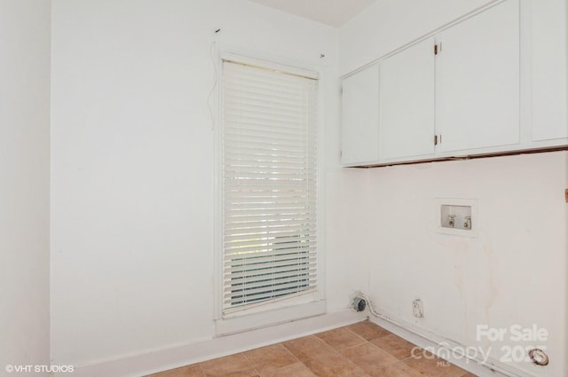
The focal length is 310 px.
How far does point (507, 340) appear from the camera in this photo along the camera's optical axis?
6.28ft

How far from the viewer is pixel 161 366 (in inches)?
83.6

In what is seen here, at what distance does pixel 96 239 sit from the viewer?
1.98 m

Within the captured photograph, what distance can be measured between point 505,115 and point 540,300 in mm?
1071

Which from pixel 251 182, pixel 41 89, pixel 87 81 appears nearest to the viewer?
pixel 41 89

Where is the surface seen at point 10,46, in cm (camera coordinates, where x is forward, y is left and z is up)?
(119, 105, 54)

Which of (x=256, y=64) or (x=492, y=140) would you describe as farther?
(x=256, y=64)

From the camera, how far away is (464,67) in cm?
184

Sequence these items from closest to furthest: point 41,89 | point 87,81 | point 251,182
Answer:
1. point 41,89
2. point 87,81
3. point 251,182

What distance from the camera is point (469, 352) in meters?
2.10

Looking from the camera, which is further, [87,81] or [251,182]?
[251,182]

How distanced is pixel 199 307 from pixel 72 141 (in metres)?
1.39

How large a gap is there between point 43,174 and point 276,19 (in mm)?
2021

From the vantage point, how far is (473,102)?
70.6 inches

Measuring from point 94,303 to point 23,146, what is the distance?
1.09 m

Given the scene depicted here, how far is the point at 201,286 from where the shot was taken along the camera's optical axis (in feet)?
7.48

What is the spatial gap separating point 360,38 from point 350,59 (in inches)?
7.3

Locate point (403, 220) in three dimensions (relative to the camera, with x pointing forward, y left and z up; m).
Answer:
(2.60, -1.00, -0.27)

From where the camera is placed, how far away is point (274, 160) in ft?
8.38

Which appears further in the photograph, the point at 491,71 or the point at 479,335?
the point at 479,335

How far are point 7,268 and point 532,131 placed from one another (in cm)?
238

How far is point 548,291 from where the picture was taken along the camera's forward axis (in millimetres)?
1748

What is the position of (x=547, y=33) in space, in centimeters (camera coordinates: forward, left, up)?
(149, -126, 74)
